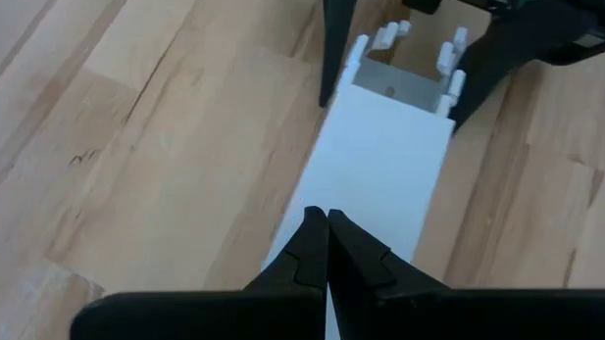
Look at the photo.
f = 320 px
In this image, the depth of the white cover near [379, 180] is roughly 127 mm.
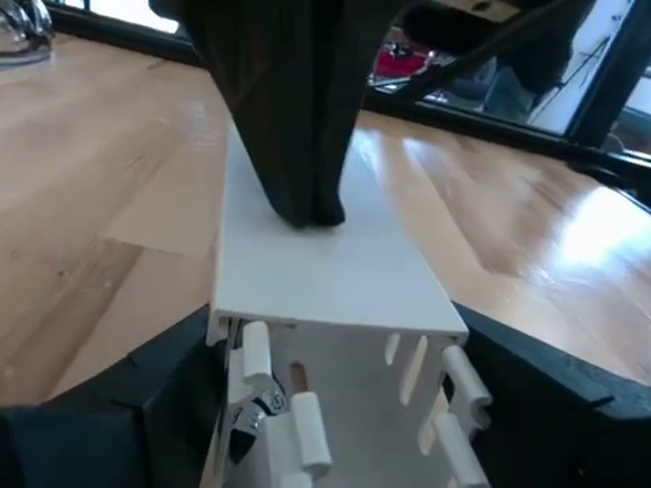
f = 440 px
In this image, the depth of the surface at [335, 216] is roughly 121 mm.
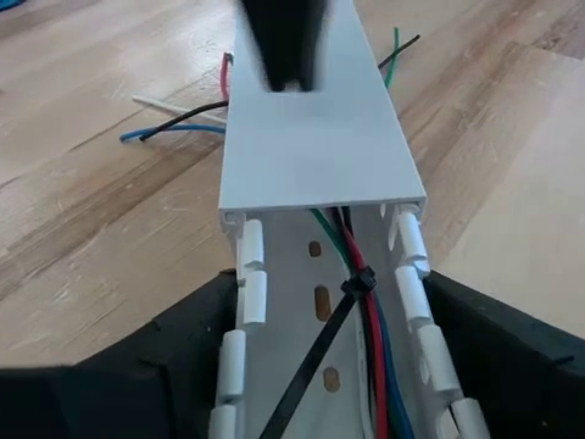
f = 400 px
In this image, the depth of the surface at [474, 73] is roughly 202 mm.
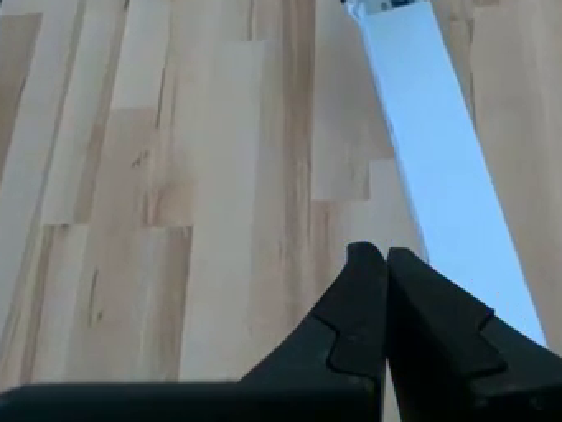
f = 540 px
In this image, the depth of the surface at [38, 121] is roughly 486 mm.
